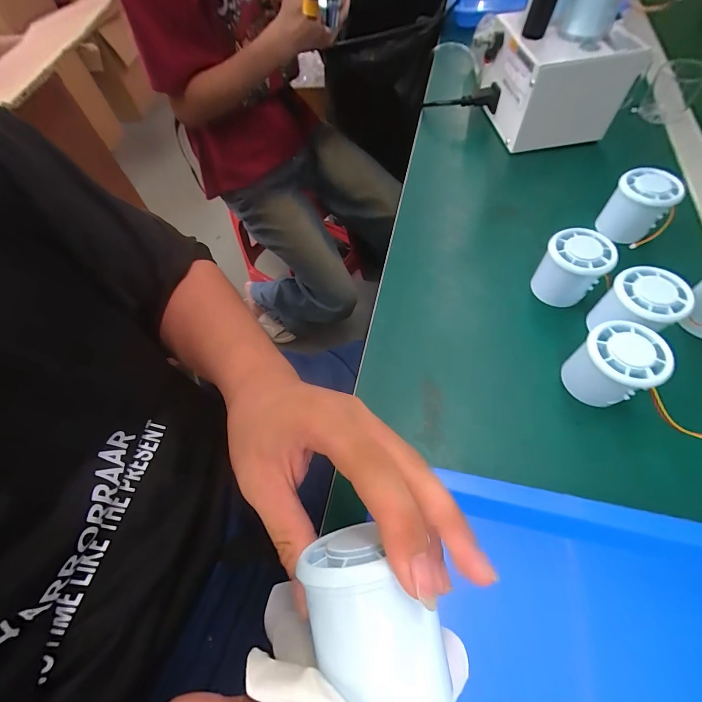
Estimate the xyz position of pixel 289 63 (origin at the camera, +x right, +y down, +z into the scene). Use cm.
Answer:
(-12.6, -58.9, 68.0)

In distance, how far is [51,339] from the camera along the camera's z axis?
0.205 m

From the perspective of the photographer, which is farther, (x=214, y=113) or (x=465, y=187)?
(x=214, y=113)

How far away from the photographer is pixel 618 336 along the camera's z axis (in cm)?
26.3

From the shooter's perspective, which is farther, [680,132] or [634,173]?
[680,132]

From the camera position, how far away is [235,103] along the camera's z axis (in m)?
0.652

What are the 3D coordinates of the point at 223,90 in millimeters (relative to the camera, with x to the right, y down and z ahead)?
(-253, -516, 659)

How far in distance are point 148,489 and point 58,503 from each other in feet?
0.216

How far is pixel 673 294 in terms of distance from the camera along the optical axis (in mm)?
277

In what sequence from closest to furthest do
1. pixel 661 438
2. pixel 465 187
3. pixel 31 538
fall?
pixel 31 538
pixel 661 438
pixel 465 187

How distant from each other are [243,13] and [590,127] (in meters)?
0.580

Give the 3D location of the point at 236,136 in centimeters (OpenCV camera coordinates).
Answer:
(-24.1, -45.2, 69.9)

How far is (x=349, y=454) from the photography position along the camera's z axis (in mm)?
139

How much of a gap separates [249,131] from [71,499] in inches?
28.96

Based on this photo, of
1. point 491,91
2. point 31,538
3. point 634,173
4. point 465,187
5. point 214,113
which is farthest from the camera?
point 214,113

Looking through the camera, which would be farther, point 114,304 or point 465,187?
point 465,187

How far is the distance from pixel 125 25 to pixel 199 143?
1.422m

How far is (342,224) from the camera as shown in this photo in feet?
3.940

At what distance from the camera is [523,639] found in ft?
0.817

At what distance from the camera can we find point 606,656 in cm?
23.1

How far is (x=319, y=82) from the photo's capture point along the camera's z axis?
1.061m

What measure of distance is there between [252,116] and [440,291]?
1.927ft

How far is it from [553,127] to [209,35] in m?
0.537
